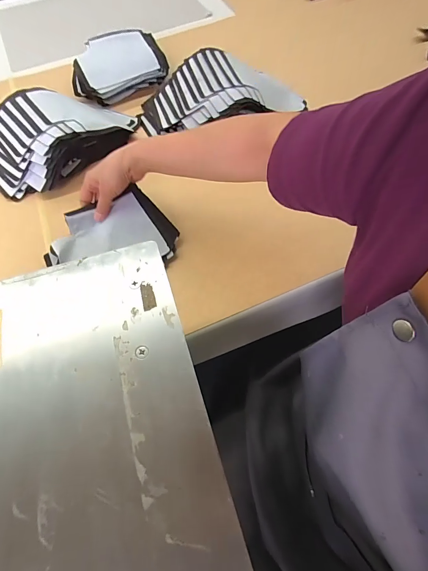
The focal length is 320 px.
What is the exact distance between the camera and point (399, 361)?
8.42 inches

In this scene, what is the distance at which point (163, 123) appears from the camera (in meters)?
0.617

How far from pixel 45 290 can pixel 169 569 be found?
10.03 inches

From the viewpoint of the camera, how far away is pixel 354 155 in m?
0.242

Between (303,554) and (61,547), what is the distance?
291 mm

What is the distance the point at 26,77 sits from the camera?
77.6 cm

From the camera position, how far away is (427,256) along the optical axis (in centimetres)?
20.3

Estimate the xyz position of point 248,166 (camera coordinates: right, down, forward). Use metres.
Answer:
(0.045, -0.152, 0.408)

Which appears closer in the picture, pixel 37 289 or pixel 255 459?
pixel 37 289

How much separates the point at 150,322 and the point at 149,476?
0.411 feet

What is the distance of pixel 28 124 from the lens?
21.84 inches

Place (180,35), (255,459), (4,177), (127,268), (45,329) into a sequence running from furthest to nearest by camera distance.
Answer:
(180,35)
(4,177)
(255,459)
(127,268)
(45,329)

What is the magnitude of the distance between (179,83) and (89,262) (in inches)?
18.55

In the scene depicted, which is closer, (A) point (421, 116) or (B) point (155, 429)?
(A) point (421, 116)

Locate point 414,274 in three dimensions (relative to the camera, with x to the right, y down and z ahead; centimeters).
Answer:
(13.2, -0.7, 21.0)

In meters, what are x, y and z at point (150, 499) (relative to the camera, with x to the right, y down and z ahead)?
(-0.046, 0.155, 0.231)

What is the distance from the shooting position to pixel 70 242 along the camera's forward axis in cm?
50.0

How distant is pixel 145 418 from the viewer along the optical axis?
10.17 inches

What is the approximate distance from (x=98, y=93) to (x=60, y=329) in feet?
1.946

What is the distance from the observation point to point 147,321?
0.301 metres

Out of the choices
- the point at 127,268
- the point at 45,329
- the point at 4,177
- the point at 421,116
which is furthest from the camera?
the point at 4,177

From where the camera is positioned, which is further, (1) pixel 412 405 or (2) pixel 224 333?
(2) pixel 224 333
